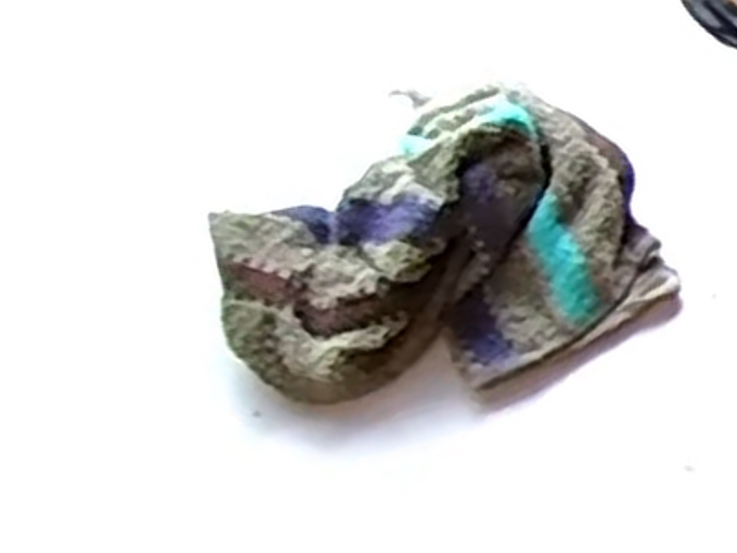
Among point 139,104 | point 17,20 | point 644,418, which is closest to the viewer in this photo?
point 644,418

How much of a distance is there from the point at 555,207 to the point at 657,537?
0.476 feet

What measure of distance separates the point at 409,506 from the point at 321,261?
115 mm

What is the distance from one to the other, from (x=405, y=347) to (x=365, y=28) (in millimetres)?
469

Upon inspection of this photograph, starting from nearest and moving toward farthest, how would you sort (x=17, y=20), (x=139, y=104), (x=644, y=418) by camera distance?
(x=644, y=418) → (x=17, y=20) → (x=139, y=104)

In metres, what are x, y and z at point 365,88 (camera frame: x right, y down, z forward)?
(0.000, -0.145, 1.035)

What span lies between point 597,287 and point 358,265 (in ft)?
0.331

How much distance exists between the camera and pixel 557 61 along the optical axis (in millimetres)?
1051

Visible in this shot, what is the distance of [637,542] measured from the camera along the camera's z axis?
510mm

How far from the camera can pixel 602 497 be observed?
0.522m

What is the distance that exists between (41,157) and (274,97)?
186 millimetres

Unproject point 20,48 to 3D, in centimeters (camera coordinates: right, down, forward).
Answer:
(-20.6, -13.7, 84.6)

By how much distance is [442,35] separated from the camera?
39.41 inches

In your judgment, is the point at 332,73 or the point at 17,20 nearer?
the point at 17,20

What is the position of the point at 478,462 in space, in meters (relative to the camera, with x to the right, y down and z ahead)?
(0.045, 0.076, 0.537)

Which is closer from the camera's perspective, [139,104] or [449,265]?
[449,265]

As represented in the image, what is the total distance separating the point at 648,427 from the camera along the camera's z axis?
1.742 feet

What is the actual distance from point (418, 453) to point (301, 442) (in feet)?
0.163

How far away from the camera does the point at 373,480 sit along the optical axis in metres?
0.544

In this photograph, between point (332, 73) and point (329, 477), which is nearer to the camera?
point (329, 477)

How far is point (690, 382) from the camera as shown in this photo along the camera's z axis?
0.541 meters

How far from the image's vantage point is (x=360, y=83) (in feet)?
3.378

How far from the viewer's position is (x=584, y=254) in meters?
0.548
